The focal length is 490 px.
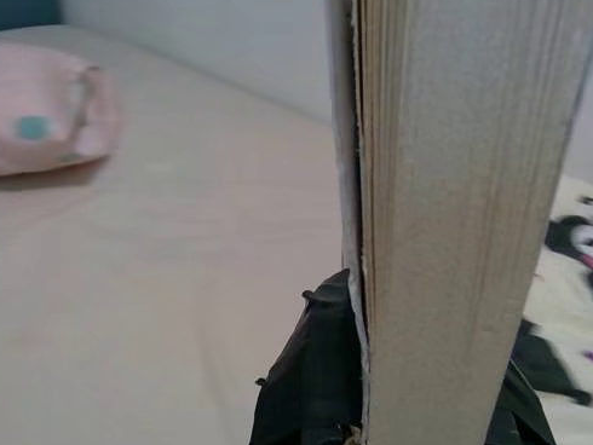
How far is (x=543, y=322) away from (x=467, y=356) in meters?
0.564

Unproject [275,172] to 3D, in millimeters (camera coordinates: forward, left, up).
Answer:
(878, 37, 90)

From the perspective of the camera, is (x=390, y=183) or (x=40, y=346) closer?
(x=390, y=183)

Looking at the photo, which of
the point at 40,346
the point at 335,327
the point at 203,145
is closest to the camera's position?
the point at 335,327

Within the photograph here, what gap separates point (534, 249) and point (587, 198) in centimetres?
85.1

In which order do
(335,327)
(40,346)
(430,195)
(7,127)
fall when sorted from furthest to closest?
(7,127)
(40,346)
(335,327)
(430,195)

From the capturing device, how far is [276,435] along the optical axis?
65 millimetres

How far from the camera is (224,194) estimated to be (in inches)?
31.94

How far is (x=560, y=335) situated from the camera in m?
0.529

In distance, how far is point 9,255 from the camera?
2.086ft

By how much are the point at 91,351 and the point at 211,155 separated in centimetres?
45.5

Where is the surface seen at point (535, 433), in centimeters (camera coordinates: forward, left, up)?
(6.7, -3.4, -3.0)

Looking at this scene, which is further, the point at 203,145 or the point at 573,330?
the point at 203,145

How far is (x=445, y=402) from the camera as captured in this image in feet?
0.194

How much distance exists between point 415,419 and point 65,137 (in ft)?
2.438

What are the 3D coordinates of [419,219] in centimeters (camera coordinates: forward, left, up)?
(5.5, -1.4, 0.0)

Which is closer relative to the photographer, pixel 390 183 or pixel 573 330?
pixel 390 183

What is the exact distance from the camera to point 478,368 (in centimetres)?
5.9

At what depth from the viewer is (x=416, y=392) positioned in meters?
0.059

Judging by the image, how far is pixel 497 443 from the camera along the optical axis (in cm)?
6.3

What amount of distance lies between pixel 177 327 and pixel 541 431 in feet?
1.760

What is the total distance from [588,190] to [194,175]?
26.27 inches

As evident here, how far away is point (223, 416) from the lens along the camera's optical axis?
1.576 ft
